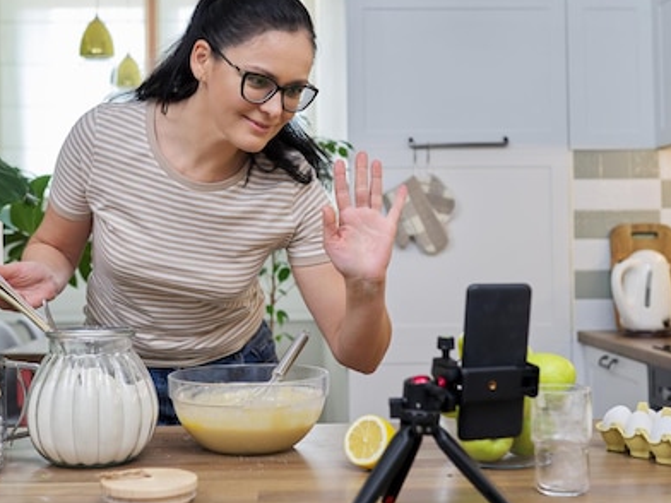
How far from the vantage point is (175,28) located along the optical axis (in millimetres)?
6339

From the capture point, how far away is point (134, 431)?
1279mm

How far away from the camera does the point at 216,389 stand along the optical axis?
1391 millimetres

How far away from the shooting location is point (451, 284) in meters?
3.48

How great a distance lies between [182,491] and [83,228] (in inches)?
34.5

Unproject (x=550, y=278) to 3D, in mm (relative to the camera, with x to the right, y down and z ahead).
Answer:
(760, 93, 3519)

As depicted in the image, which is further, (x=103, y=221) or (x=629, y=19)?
(x=629, y=19)

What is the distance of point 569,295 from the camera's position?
11.6 feet

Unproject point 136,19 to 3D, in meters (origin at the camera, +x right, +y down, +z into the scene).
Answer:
(-1.30, -1.51, 6.31)

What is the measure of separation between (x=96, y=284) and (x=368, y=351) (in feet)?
2.02

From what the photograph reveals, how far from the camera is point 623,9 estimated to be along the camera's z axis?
11.6ft

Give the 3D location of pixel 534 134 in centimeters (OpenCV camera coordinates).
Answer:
(71, -42, 351)

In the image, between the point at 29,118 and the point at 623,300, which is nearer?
the point at 623,300

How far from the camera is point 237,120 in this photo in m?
1.56

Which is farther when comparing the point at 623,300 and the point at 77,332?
the point at 623,300

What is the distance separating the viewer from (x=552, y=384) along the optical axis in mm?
1245

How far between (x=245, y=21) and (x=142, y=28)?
16.3 ft

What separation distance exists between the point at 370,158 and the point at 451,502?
2510 mm

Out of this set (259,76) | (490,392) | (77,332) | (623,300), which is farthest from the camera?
(623,300)

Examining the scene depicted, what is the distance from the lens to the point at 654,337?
3.31m

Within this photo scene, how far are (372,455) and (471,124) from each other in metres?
2.37

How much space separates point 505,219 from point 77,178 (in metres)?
2.04

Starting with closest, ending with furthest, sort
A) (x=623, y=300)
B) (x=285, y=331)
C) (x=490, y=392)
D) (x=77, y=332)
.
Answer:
(x=490, y=392) → (x=77, y=332) → (x=623, y=300) → (x=285, y=331)
